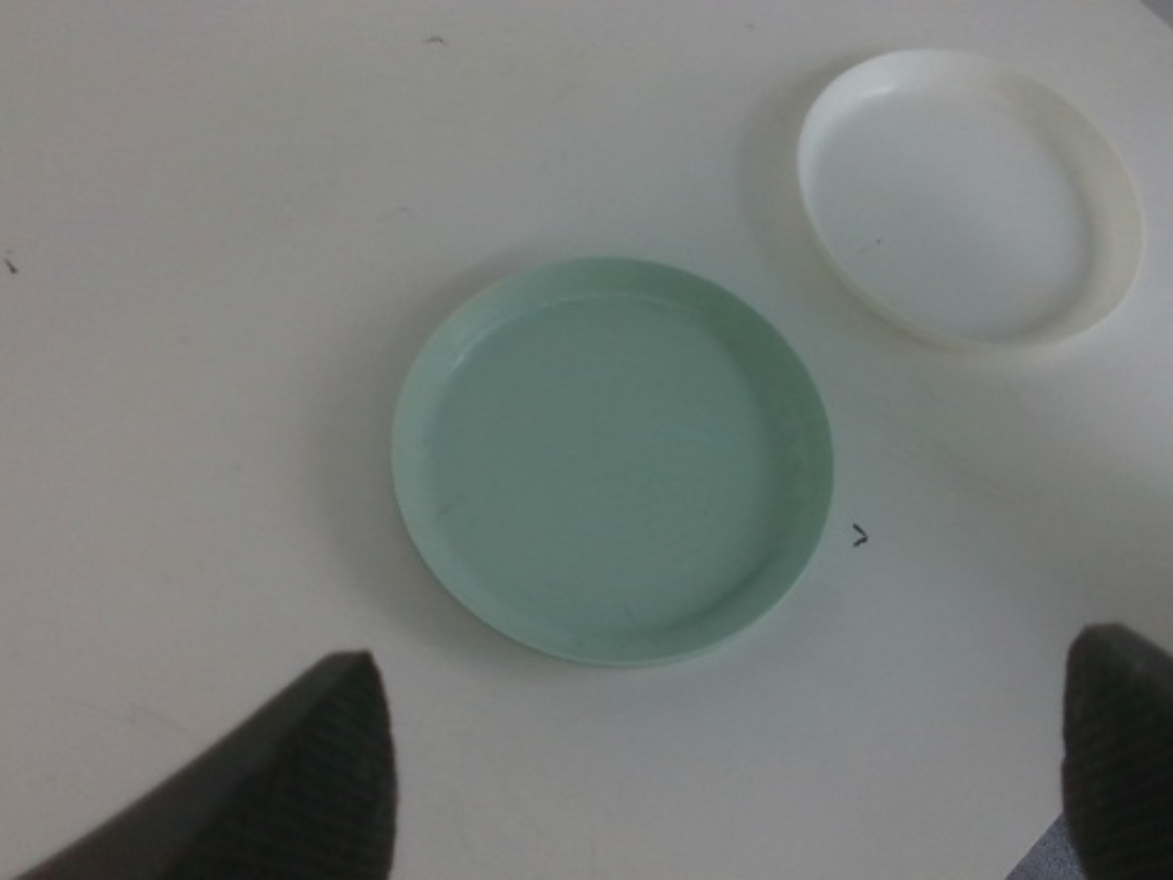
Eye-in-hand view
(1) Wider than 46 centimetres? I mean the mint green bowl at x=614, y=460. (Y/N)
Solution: N
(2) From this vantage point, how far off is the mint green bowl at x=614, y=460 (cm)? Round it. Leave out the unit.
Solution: 49
